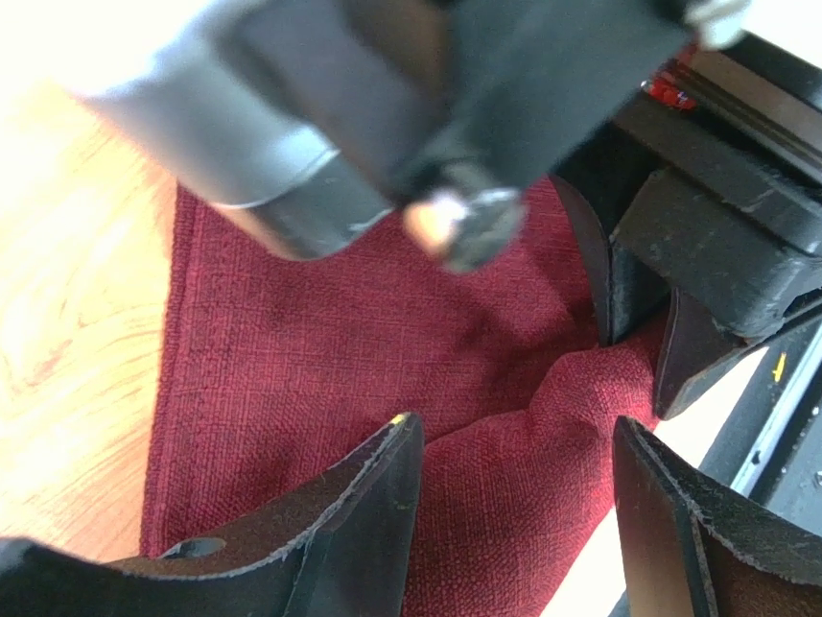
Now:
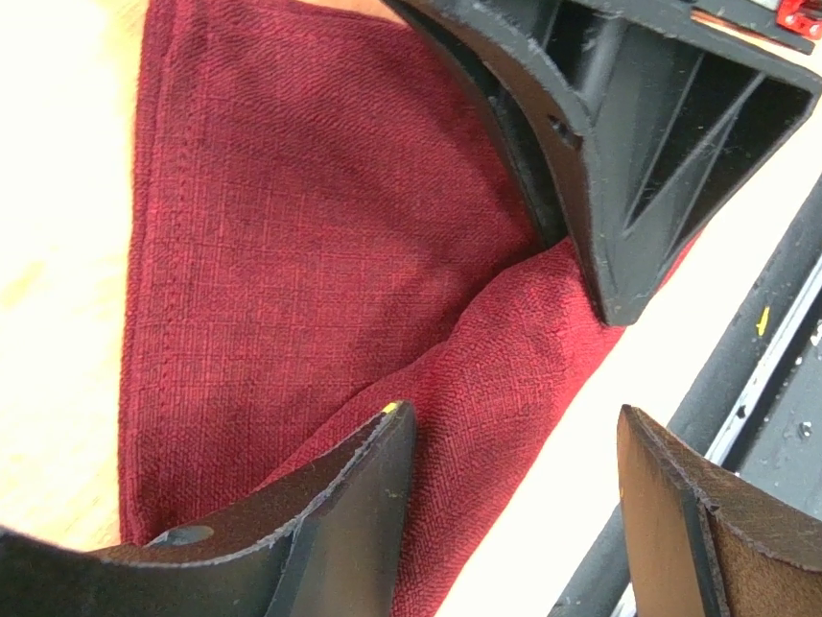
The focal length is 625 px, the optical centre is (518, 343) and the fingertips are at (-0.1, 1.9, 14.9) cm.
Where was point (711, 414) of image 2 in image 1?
[727, 461]
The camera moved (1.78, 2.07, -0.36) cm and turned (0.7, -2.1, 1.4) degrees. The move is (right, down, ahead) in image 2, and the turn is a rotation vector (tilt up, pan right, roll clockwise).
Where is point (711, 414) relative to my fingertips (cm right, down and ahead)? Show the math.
Same point in image 1: (727, 461)
Lens distortion: small
Corrected for the turn = (727, 461) rotated by (-0.7, 2.1, -1.4) degrees = (756, 465)
Parallax in y = 465 - 414 = 51 px
Pixels from centre = 465 - 343 = 122 px
Depth = (focal length · move down - pixels from centre · move ahead) / parallax = (625 · 2.07 - 122 · (-0.36)) / 51 = (1293.75 - (-43.92)) / 51 = 1337.67 / 51 = 26.2 cm
Right of the camera = (x - centre x) · depth / focal length = (711 - 518) · 26.2 / 625 = 8.1 cm
Down from the camera = (y - centre y) · depth / focal length = (414 - 343) · 26.2 / 625 = 3.0 cm
From the fingertips = (right, down, depth) - fingertips = (8.1, 3.0, 26.2) - (-0.1, 1.9, 14.9) = (8.2, 1.1, 11.3) cm
Between the fingers? no
